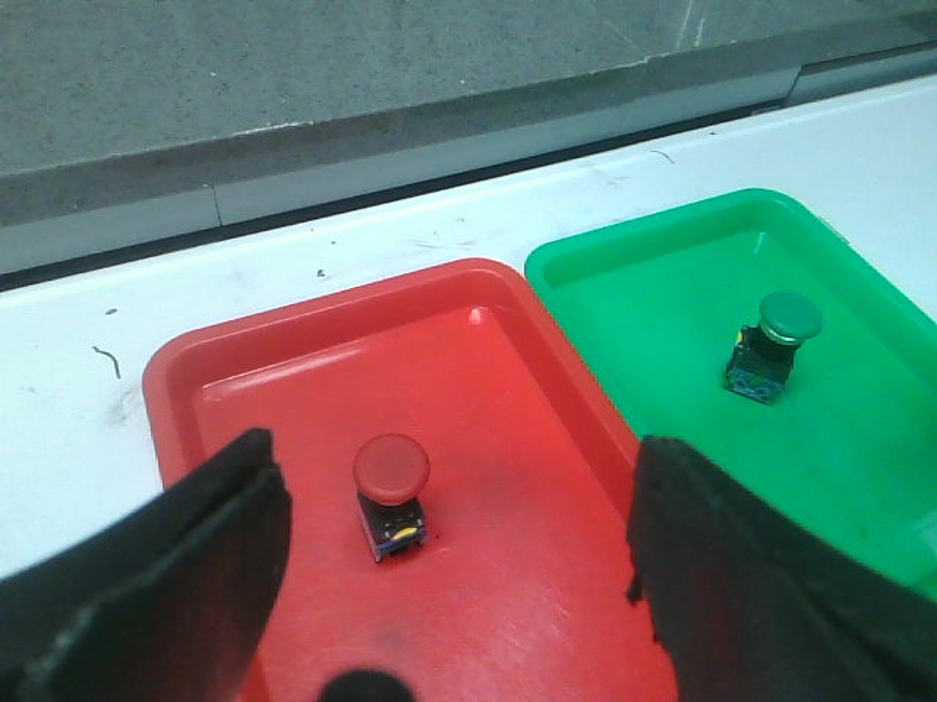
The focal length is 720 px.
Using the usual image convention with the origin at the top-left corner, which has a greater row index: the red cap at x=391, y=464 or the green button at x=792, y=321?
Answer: The red cap.
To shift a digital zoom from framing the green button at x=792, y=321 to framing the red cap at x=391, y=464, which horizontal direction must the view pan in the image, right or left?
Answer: Left.
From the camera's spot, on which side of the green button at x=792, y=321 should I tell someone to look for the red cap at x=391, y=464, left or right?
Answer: Left.
